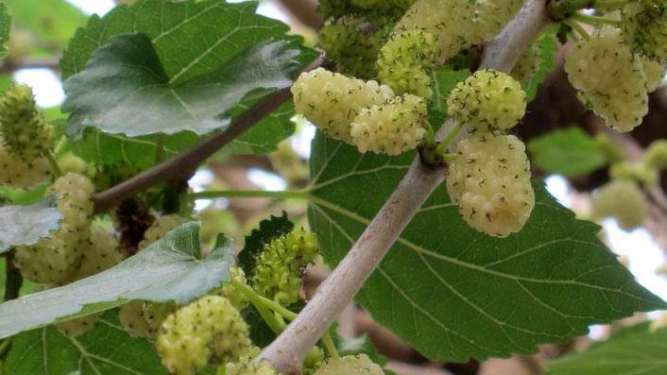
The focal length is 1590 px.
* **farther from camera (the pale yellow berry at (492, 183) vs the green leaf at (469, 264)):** green leaf
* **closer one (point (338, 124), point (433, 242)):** point (338, 124)
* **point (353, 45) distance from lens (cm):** 36.1
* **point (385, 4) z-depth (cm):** 36.4
